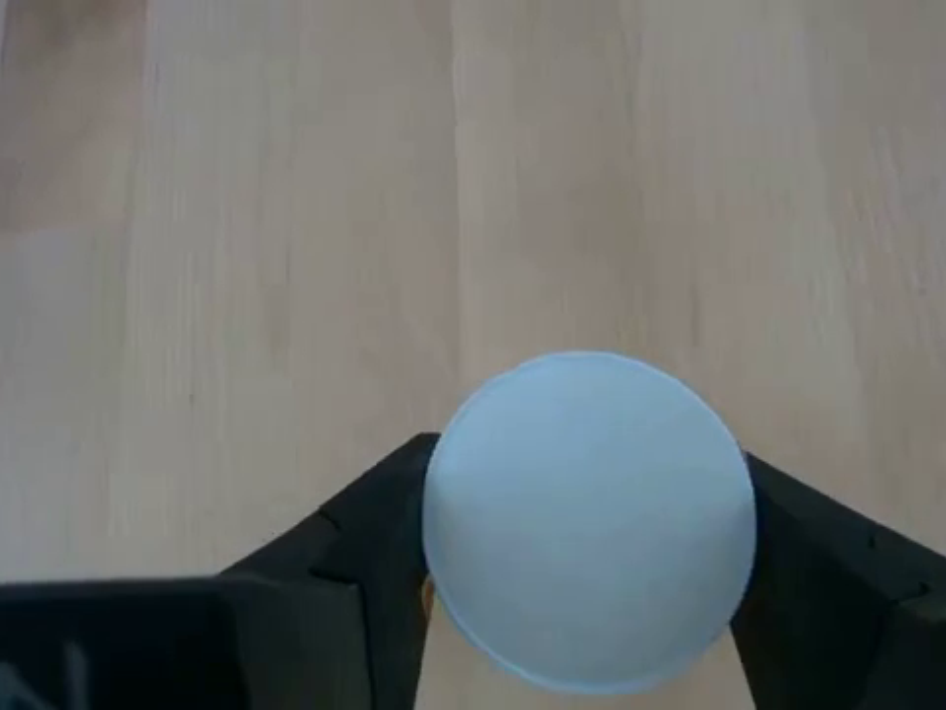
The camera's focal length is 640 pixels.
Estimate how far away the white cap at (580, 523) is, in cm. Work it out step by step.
Real size ≈ 4.2 cm
Endpoints: (424, 523), (753, 523)
Size in the image = 753 - 424 = 329 px
Distance from the camera = focal length × real size / size in the image = 640 × 4.2 / 329 = 8.2 cm
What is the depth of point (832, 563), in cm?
6.3
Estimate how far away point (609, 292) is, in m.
0.159
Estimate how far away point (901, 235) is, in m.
0.153
